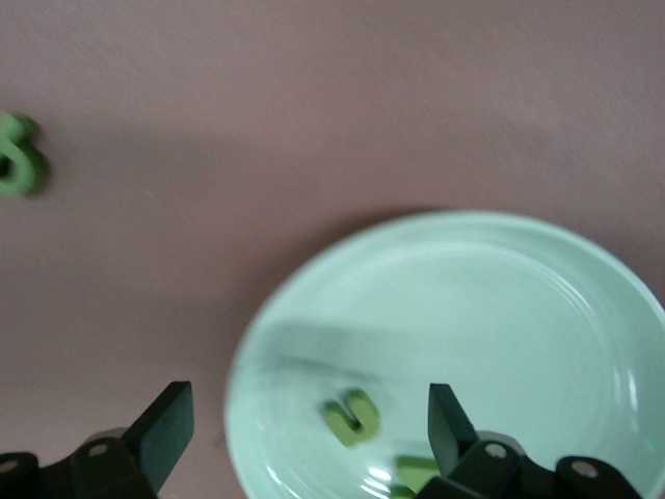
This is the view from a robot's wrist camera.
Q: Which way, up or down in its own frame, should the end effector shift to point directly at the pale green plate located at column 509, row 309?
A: Up
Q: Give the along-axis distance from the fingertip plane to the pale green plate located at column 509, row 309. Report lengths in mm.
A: 22 mm
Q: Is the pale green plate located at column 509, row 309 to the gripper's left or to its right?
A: Right
